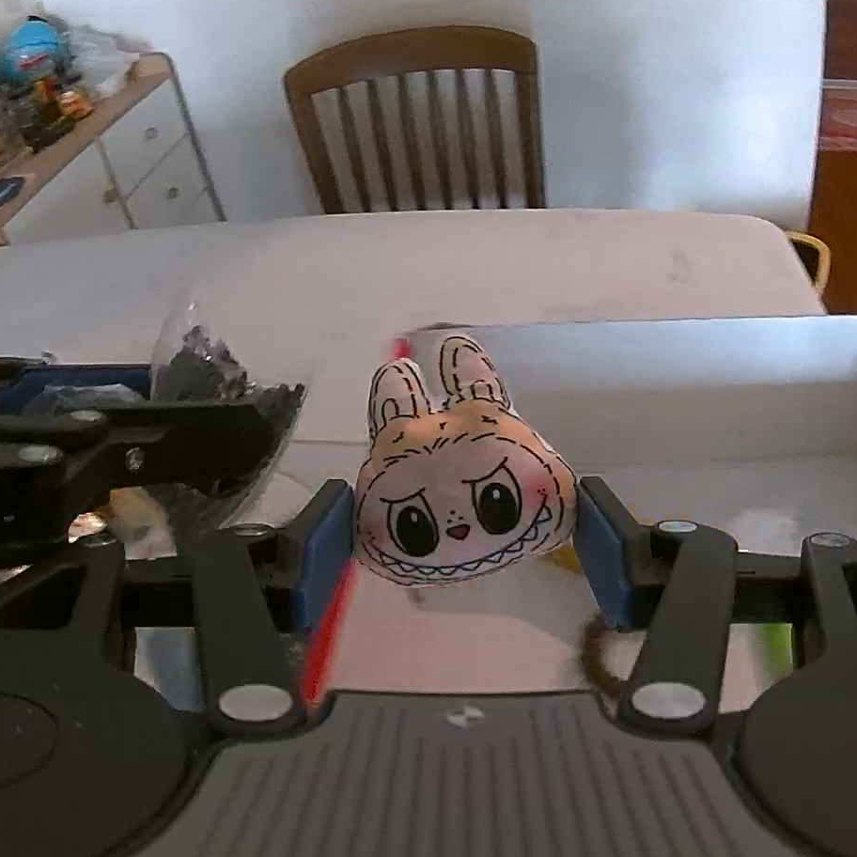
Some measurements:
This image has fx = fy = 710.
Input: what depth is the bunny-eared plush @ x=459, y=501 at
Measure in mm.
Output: 136 millimetres
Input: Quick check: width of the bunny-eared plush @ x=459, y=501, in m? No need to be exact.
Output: 0.04 metres
